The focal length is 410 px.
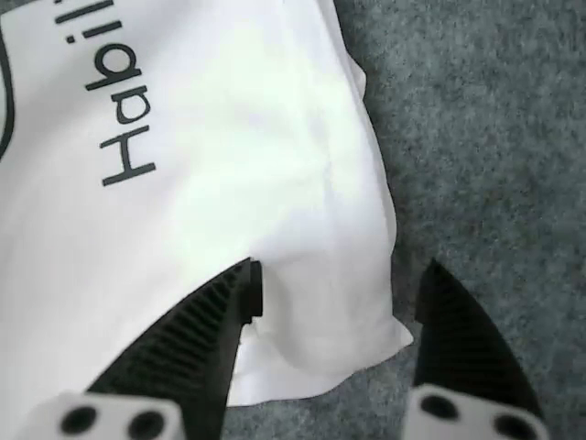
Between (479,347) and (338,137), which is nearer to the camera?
(479,347)

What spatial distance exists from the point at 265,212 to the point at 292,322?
39mm

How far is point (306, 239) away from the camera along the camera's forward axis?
5.58 inches

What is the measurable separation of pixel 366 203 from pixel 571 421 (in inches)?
4.53

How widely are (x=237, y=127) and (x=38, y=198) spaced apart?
81 mm

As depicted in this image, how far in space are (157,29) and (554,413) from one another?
20.6 centimetres

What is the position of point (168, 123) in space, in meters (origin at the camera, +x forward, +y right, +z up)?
(0.154, -0.044, 0.034)

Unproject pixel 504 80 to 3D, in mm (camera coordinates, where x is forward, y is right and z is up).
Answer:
(151, 78, 49)

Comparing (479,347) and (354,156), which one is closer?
(479,347)

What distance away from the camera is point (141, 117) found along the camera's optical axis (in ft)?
0.51

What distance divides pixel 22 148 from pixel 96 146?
0.03 meters

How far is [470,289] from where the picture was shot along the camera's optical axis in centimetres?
15.6

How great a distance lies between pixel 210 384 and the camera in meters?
0.09

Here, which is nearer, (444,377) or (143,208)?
(444,377)

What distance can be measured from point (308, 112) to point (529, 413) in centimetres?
11.0

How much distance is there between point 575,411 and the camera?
0.507 feet

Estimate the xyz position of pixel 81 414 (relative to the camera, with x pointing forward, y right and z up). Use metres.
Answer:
(0.074, -0.036, -0.035)

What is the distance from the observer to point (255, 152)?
0.14m

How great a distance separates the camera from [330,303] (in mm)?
145

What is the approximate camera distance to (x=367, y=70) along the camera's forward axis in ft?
0.51

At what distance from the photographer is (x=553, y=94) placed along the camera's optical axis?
151 millimetres
